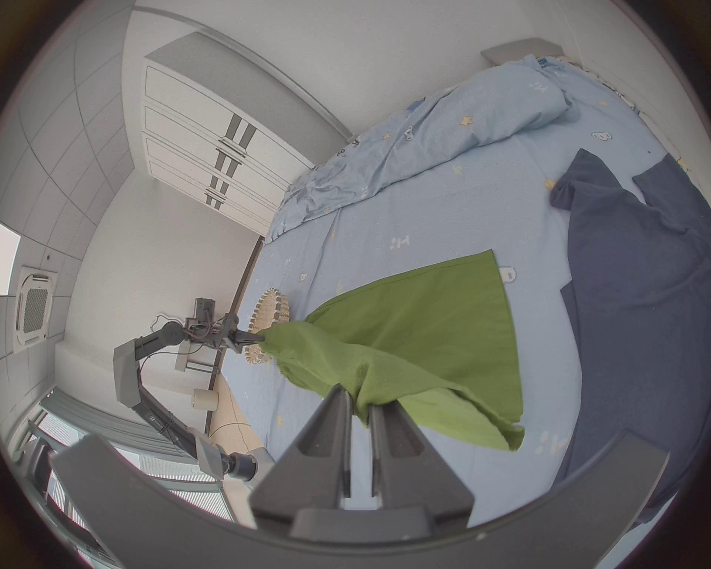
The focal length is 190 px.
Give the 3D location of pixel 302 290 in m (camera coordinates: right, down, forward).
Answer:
(-0.181, 0.018, 0.656)

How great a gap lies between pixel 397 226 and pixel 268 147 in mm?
1216

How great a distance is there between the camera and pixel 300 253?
2.621ft

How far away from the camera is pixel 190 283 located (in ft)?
7.37

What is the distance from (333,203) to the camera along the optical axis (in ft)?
2.38

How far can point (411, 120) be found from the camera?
0.47 meters

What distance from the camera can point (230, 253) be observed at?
258.0 cm

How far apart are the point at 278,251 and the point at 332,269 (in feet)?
1.98

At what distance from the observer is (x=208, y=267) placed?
7.893ft

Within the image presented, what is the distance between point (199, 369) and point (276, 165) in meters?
3.41

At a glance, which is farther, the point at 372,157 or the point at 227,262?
the point at 227,262

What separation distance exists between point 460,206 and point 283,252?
0.85 meters

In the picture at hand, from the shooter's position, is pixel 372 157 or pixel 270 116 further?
pixel 270 116

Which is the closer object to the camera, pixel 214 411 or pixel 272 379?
pixel 272 379

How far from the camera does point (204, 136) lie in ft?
3.15

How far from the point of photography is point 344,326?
1.404ft

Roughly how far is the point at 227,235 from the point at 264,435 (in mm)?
2809

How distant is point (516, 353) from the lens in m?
0.20

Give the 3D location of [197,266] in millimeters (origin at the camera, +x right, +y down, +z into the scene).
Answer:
(-2254, -271, 2272)

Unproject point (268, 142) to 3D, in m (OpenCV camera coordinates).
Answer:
(-0.572, -0.951, 1.026)

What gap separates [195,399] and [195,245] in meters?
2.35

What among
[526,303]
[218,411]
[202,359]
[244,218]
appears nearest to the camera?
[526,303]

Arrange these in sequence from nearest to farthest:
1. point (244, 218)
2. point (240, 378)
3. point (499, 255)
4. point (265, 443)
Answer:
point (499, 255)
point (265, 443)
point (240, 378)
point (244, 218)
